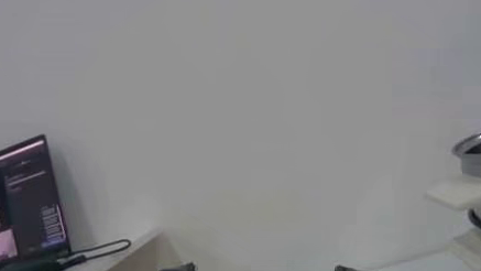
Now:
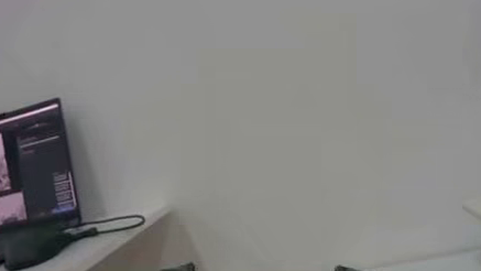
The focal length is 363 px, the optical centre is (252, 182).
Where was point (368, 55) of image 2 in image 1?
[335, 68]
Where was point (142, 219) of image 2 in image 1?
[128, 243]
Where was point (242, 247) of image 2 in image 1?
[233, 264]
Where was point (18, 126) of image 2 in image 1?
[5, 165]
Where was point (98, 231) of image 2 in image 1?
[86, 258]
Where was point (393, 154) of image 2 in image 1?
[369, 160]
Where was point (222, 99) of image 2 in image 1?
[201, 122]
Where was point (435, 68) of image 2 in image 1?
[399, 75]
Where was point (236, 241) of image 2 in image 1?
[226, 259]
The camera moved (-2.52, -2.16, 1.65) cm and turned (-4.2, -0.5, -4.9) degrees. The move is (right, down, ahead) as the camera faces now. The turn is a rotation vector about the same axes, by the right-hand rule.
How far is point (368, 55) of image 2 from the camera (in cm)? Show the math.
Same point in image 1: (335, 68)
Lens distortion: small
Corrected for the turn = (335, 68) rotated by (4.2, 0.5, 4.9) degrees = (351, 46)
Disparity in x = 351 − 368 = -17 px
Pixels from centre = 351 − 252 = 99 px
Depth = (focal length × move right − pixels from centre × move ahead) / disparity = (363 × (-2.52) − 99 × 1.65) / (-17) = (-914.76 − 163.35) / (-17) = -1078.11 / (-17) = 63.4 cm
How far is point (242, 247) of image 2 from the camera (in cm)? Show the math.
Same point in image 1: (233, 264)
Lens distortion: small
Corrected for the turn = (233, 264) rotated by (4.2, 0.5, 4.9) degrees = (231, 235)
Disparity in y = 235 − 247 = -12 px
Pixels from centre = 235 − 182 = 53 px
Depth = (focal length × move down − pixels from centre × move ahead) / disparity = (363 × (-2.16) − 53 × 1.65) / (-12) = (-784.08 − 87.45) / (-12) = -871.53 / (-12) = 72.6 cm
